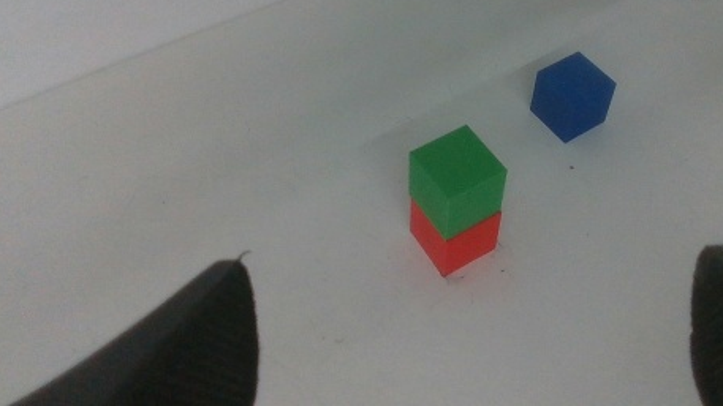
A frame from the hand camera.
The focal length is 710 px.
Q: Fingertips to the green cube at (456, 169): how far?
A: About 36.9 cm
